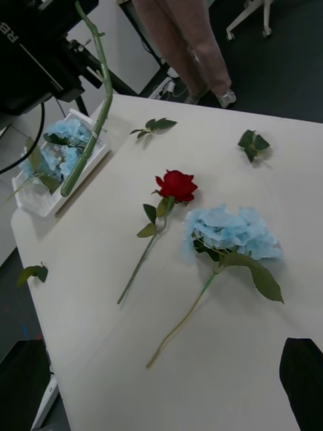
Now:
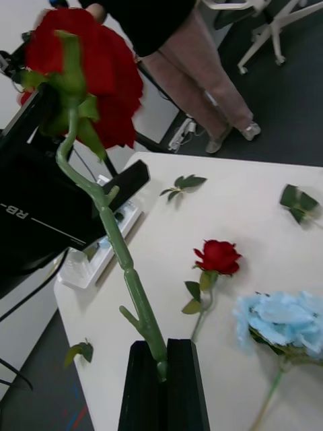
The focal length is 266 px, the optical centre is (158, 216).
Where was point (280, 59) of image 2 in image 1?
[267, 31]
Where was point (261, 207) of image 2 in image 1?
[221, 148]
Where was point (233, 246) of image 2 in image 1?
[191, 178]
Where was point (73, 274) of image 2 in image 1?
[33, 203]
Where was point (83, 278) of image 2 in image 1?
[43, 208]
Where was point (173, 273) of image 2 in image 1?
[133, 204]
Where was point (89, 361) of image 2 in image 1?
[43, 281]
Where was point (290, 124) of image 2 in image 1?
[263, 98]
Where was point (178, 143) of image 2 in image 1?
hidden
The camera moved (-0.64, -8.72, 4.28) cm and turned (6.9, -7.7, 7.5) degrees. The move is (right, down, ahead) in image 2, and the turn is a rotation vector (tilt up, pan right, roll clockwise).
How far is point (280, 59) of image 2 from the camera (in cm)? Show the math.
Match in image 1: (267, 31)
Lens distortion: too large to triangulate
Depth by eye ≈ 192.0 cm
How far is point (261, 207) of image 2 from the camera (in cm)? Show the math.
Match in image 1: (221, 148)
Lens distortion: small
Without the rotation = (221, 148) rotated by (-6.9, 7.7, -7.5) degrees = (250, 169)
Disparity in y = 169 − 207 = -38 px
Pixels from centre = 169 − 216 = -47 px
Depth = (focal length × move down − pixels from centre × move ahead) ÷ disparity = (266 × (-8.72) − (-47) × 4.28) ÷ (-38) = (-2319.52 − (-201.16)) ÷ (-38) = -2118.36 ÷ (-38) = 55.7 cm
